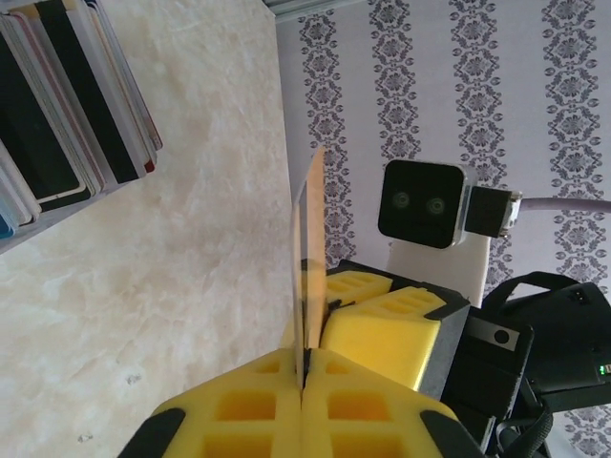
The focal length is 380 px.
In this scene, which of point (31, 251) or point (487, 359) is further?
point (31, 251)

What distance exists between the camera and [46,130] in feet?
0.574

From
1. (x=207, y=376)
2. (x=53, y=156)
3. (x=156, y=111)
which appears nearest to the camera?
(x=53, y=156)

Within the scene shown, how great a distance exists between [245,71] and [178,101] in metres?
0.205

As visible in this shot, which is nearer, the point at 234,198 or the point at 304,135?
the point at 234,198

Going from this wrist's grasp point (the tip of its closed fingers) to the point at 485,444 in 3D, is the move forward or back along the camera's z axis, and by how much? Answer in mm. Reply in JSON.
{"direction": "forward", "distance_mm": 62}

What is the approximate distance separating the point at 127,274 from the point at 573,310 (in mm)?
307

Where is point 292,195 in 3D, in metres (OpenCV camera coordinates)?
(-0.013, -0.072, 0.734)

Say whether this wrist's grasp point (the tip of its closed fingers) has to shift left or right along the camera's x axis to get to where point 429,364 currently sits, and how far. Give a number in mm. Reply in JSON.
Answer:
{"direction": "right", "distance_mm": 43}

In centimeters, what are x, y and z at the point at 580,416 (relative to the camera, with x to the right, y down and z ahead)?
(43.3, 28.4, 57.2)

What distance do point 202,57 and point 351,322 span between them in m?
0.418

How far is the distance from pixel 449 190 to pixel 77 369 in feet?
0.856

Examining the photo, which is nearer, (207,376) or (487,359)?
(487,359)

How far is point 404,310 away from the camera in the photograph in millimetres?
131

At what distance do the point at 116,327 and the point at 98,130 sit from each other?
0.159m

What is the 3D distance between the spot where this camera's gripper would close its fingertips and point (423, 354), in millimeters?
48

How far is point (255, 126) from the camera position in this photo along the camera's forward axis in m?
0.577

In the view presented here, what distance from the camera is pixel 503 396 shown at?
0.156 m

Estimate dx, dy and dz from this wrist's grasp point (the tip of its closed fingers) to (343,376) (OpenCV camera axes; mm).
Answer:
(8, -5, -19)

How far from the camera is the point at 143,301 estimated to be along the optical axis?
0.319m

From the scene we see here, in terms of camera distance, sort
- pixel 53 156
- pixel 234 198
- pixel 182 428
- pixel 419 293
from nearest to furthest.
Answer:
pixel 182 428 < pixel 419 293 < pixel 53 156 < pixel 234 198

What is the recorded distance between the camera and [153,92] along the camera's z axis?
35.0 centimetres

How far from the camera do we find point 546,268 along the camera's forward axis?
0.610 m

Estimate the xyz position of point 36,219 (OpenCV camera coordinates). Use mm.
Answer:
(-125, -6, 177)

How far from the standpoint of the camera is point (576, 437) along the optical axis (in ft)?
1.891

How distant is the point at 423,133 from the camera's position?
0.666m

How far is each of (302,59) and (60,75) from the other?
0.608m
